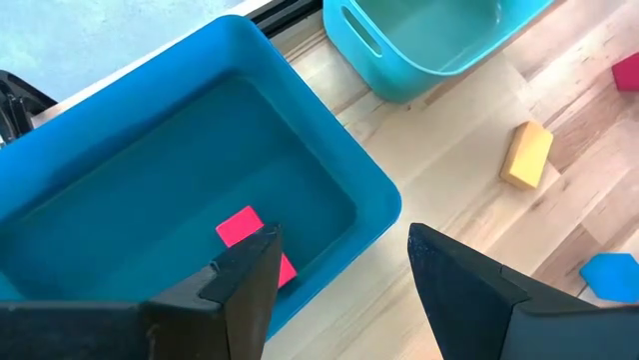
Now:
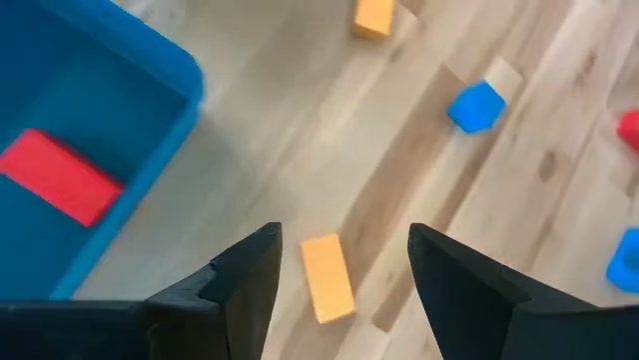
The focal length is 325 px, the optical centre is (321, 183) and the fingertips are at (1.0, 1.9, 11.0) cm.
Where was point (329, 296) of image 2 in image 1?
out of view
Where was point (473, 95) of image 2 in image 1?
[612, 262]
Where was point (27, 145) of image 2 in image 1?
[241, 215]
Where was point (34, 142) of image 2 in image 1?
[246, 213]
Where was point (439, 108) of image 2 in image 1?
[572, 264]
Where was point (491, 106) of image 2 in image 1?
[634, 277]
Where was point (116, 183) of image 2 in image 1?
[294, 266]
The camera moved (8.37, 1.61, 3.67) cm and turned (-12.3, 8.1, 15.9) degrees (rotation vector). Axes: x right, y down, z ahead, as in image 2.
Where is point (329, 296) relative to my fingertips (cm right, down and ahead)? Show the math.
In image 1: out of view, so can't triangulate
Estimated depth ~ 24.9 cm
Right of the camera = (x - centre x) * depth / focal length = (329 - 321) * 24.9 / 325 = 0.6 cm
Down from the camera = (y - centre y) * depth / focal length = (296 - 183) * 24.9 / 325 = 8.7 cm
From the fingertips = (right, down, depth) - fingertips = (0.6, 8.7, 24.9) - (1.0, 1.9, 11.0) = (-0.4, 6.8, 13.9) cm
Is that point where the fingertips would close? no
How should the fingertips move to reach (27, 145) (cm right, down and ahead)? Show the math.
In image 1: (241, 215)
Lens distortion: small
Without the rotation = (241, 215) rotated by (12.3, -8.1, -15.9) degrees = (194, 174)
Disparity in x = 194 - 27 = 167 px
Pixels from centre = 194 - 321 = -127 px
Depth = (focal length * move right - pixels from centre * move ahead) / disparity = (325 * 8.37 - (-127) * 3.67) / 167 = (2720.25 - (-466.09)) / 167 = 3186.34 / 167 = 19.1 cm
Right of the camera ~ -17.6 cm
Down from the camera ~ -2.2 cm
From the fingertips = (right, down, depth) - fingertips = (-17.6, -2.2, 19.1) - (1.0, 1.9, 11.0) = (-18.6, -4.1, 8.1) cm
Is that point where the fingertips would close? no
